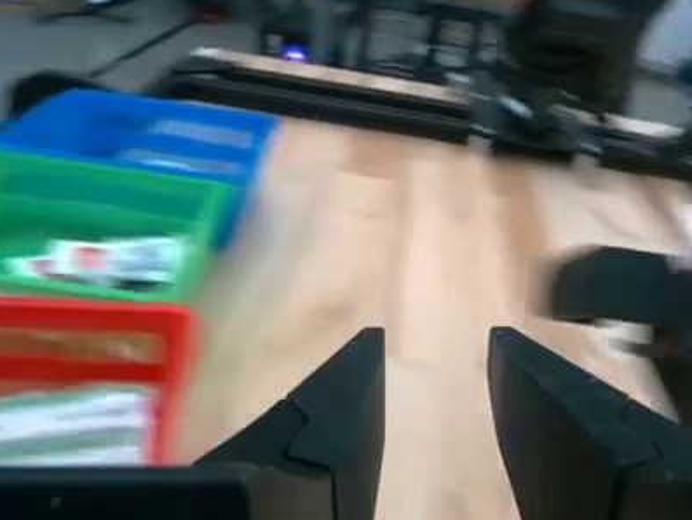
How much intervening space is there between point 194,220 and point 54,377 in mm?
122

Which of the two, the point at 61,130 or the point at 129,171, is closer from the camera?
the point at 129,171

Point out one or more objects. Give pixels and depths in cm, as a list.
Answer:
- green bin (89, 260): 30.8 cm
- red bin (2, 419): 21.2 cm

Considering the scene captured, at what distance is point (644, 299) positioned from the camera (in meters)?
0.189

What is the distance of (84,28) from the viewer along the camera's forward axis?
3.626 meters

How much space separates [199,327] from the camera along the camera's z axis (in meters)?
0.309

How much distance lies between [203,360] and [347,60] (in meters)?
2.560

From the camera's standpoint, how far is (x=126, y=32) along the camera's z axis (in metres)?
3.635

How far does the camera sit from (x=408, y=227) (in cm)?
41.6

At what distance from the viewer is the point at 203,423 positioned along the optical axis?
259mm

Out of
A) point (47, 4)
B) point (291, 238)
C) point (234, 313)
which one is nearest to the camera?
point (234, 313)

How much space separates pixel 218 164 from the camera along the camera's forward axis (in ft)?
1.411

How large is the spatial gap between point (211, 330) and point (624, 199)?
38.5cm

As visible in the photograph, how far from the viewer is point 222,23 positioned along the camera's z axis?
152.50 inches

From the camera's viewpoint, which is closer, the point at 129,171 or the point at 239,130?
the point at 129,171

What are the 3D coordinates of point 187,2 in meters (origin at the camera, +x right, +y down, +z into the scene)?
(-1.105, -1.803, 4.026)

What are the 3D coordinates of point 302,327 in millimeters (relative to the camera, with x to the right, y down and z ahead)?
(-24, 37, 316)

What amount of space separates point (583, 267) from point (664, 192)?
0.392 meters
